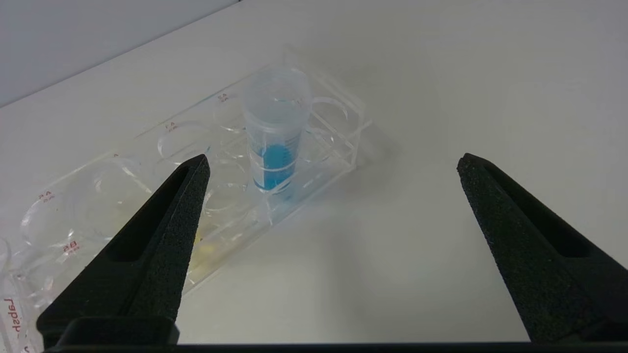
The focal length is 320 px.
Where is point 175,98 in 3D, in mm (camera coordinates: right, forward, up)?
(-130, 305, 73)

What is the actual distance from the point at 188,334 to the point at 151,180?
12.5 centimetres

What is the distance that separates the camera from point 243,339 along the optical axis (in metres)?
0.199

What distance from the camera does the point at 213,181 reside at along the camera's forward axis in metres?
0.257

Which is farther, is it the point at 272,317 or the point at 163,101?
the point at 163,101

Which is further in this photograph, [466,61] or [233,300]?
[466,61]

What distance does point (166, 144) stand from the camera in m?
0.277

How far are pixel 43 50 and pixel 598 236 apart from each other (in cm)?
49.2

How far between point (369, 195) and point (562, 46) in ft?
1.005

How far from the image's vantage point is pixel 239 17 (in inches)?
14.67

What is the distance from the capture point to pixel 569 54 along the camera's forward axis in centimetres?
34.9

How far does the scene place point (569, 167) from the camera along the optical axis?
270mm

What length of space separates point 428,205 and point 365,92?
129 mm

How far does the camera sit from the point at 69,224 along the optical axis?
237 millimetres

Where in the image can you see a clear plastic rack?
(338, 146)

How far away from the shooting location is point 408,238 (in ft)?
0.773

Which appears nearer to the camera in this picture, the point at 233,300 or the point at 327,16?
the point at 233,300

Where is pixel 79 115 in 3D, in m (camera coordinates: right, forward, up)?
(-0.216, 0.293, 0.055)
